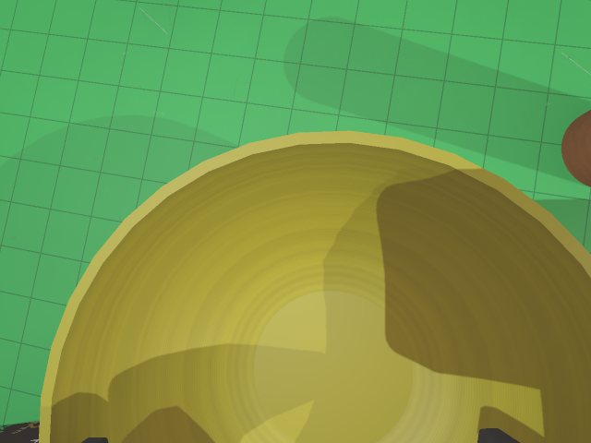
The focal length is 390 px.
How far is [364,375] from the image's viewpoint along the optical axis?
0.452 ft

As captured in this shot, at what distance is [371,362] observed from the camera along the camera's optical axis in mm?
138

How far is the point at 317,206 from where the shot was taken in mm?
125

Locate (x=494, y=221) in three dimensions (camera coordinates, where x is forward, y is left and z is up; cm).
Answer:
(10.0, -5.1, 0.0)

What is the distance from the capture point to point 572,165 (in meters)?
0.136

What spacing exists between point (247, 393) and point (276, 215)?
6.7 centimetres

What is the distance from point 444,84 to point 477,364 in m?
0.100

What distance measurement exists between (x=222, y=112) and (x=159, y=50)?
1.53 inches

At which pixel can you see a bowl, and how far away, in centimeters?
[328,306], 14.1 centimeters

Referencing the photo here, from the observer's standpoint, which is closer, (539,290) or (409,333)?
(539,290)

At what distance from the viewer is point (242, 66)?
0.514 feet

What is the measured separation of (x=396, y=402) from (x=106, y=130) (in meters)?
0.154

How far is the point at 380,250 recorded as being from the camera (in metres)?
0.133

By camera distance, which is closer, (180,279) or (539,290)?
(539,290)

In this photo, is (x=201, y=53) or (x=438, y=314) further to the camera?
(x=201, y=53)

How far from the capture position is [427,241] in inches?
4.83

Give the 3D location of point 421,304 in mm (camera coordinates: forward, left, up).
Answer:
(135, -44, -29)

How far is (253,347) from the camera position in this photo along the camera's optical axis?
0.469 feet
